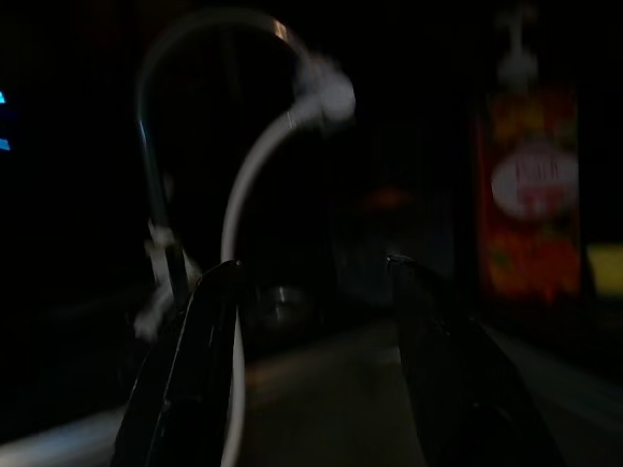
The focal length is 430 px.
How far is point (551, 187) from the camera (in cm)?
40.2
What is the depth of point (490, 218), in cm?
42.0
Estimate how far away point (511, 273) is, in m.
0.416
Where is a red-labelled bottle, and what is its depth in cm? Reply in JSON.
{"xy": [525, 198], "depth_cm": 40.7}
